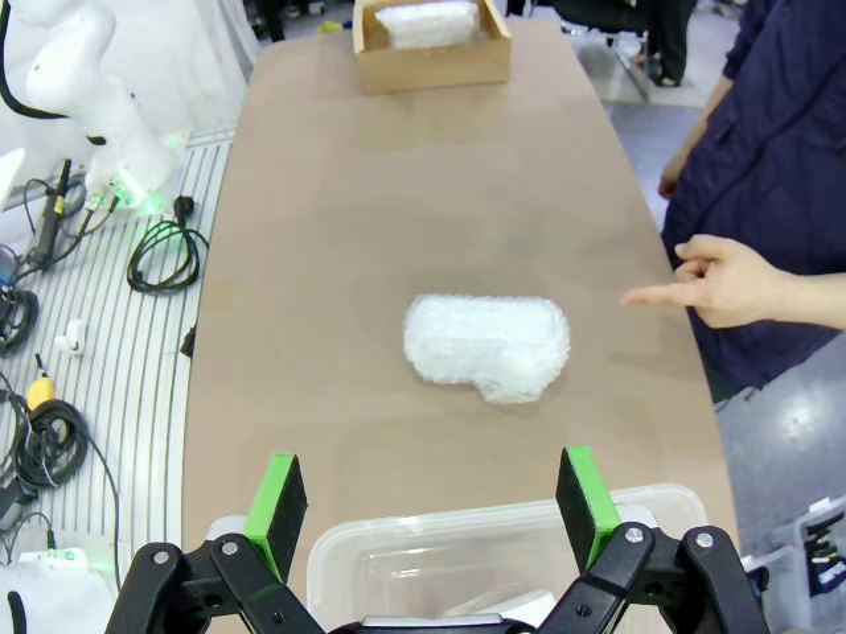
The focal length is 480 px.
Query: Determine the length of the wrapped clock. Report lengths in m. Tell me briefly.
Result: About 0.156 metres.
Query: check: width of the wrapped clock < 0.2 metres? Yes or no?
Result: yes
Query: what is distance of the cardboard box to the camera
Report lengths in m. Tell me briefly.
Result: The depth is 0.671 metres.
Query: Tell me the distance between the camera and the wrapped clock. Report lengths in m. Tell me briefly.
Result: 0.437 metres.
